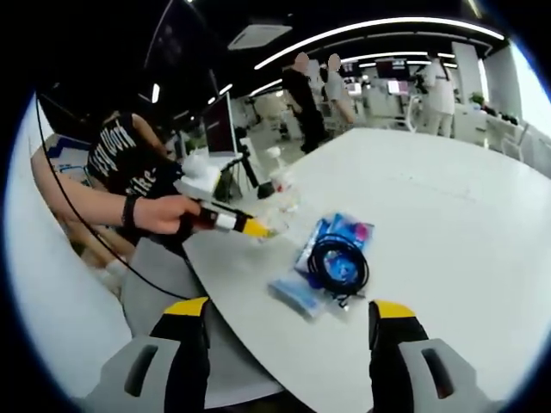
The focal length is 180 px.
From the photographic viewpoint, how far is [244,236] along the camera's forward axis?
0.485 meters

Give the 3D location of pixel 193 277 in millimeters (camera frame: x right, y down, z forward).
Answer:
(-243, 168, 421)

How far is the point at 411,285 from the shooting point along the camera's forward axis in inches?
9.18

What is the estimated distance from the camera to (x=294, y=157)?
9.624 feet

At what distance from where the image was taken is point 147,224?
0.814ft

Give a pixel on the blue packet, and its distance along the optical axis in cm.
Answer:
(331, 258), 30.9 cm

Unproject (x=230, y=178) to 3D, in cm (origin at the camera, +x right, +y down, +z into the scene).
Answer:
(-60.0, -40.0, 192.9)

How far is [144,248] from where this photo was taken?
357mm

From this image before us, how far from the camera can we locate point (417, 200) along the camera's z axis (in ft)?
1.244

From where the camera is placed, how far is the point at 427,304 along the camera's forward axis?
0.636 ft

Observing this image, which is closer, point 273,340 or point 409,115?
point 273,340

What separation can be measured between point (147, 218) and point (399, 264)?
450 mm

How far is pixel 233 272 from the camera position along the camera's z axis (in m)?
0.387

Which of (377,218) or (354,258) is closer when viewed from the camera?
(354,258)

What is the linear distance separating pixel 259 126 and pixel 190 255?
494.4 cm

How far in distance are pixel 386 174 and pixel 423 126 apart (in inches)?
91.40

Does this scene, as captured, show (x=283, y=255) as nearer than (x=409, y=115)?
Yes

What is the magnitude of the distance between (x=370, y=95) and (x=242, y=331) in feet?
13.491
